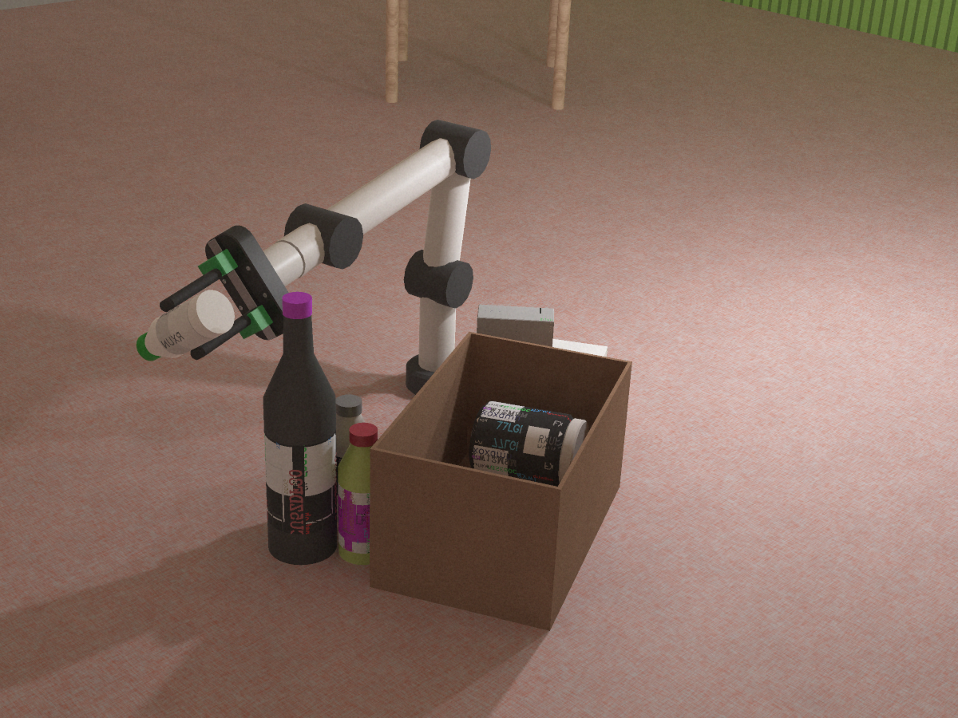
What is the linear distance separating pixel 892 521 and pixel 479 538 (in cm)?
53.8

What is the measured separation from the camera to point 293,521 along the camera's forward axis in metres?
1.448

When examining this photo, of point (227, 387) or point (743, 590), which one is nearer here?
point (743, 590)

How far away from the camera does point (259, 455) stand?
1.676m

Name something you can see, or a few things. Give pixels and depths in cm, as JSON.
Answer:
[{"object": "bottle", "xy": [187, 326], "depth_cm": 135.4}]

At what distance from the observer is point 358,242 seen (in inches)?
62.56

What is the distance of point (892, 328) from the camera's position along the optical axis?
6.845ft

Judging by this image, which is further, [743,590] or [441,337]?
[441,337]

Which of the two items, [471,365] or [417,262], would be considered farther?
[417,262]

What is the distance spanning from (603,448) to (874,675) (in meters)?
0.364

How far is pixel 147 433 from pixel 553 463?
0.538 meters

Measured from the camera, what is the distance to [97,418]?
5.717ft

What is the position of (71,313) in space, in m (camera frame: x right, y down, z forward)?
(-0.608, -0.068, 2.022)

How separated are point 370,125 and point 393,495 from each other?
1.678 metres

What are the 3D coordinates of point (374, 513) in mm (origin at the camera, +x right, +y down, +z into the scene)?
(-108, 159, 1399)

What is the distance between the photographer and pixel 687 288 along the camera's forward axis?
7.201ft

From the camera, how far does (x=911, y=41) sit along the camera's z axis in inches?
150.77

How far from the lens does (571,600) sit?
1.435 meters
